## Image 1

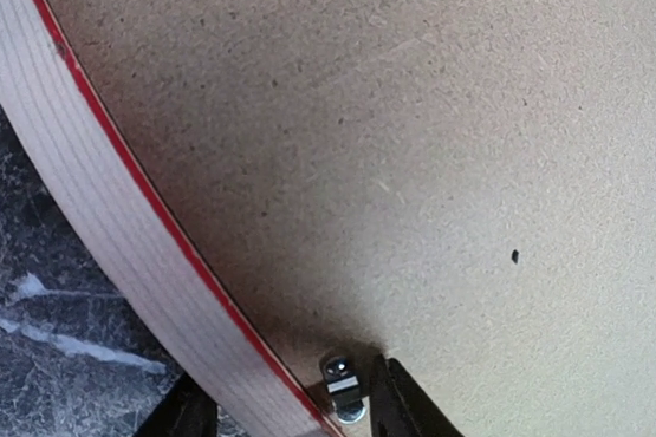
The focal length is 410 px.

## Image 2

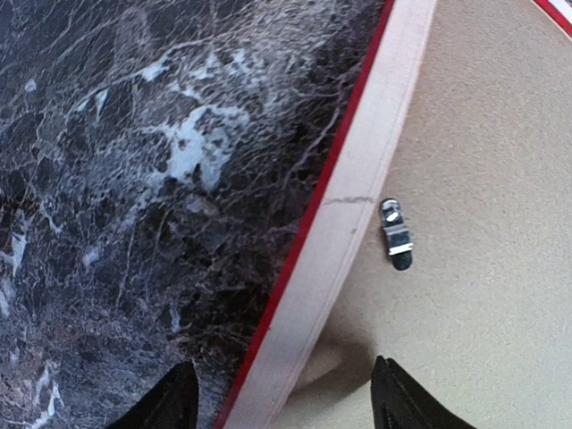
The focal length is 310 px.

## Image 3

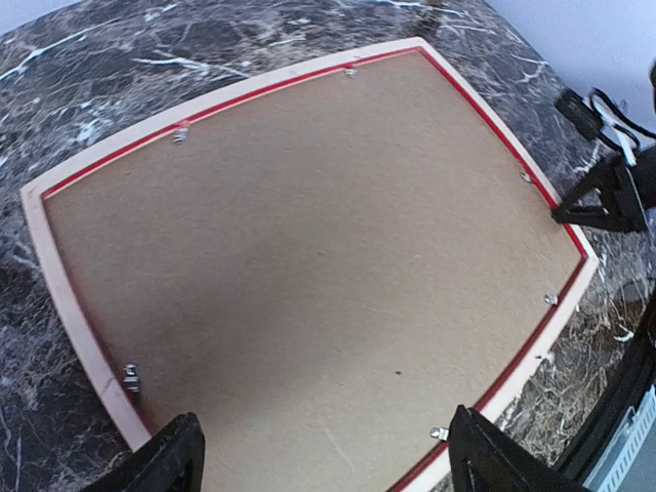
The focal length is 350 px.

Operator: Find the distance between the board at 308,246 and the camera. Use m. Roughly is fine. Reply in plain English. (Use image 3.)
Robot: The board at 308,246 sits about 0.24 m away.
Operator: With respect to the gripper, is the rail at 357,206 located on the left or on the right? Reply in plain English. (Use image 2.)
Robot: Pretty sure it's right.
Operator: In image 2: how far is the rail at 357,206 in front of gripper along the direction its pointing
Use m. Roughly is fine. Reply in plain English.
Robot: Close to 0.02 m.
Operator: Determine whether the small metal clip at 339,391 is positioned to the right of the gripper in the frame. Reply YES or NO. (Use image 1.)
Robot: YES
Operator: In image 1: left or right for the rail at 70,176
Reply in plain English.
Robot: Left for the rail at 70,176.
